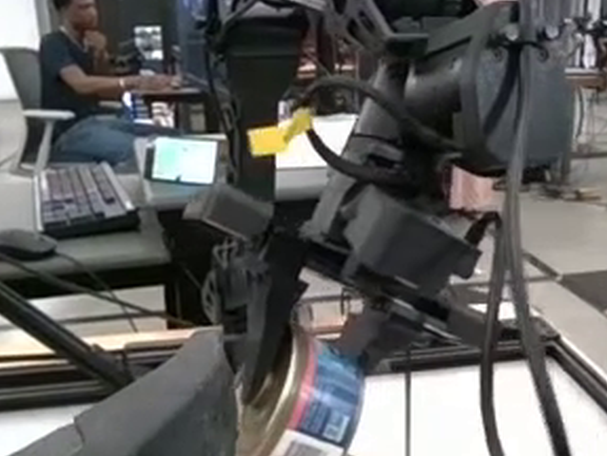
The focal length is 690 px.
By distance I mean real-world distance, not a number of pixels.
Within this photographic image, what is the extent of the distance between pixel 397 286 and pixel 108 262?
28.80 inches

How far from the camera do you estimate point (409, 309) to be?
1.184 feet

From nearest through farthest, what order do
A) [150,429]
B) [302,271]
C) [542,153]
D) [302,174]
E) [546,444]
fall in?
[150,429] < [542,153] < [302,271] < [546,444] < [302,174]

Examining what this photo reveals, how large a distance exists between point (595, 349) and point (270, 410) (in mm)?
2574

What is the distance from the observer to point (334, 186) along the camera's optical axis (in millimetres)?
383

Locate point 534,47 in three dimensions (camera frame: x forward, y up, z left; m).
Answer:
(0.319, 0.086, -0.110)

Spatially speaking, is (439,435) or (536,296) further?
(536,296)

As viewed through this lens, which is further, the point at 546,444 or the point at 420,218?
the point at 546,444

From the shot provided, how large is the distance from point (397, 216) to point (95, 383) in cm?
54.5

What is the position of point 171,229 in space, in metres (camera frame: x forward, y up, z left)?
(1.054, -0.002, 0.195)

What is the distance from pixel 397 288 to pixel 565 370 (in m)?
0.50

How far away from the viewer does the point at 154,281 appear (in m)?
1.05

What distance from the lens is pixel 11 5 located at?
488.0 cm

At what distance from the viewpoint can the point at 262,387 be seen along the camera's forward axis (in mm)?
362

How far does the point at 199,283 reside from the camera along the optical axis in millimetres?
1068

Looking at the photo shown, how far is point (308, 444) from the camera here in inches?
13.81

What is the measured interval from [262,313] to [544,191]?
5010 mm

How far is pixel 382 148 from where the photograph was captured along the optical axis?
368 mm

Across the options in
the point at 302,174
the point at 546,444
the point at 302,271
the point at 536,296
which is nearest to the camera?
the point at 302,271

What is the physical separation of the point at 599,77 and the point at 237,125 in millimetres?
4732

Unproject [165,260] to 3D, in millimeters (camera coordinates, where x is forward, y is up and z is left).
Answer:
(1042, -49, 202)

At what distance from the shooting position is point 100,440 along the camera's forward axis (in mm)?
71

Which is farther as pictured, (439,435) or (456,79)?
(439,435)
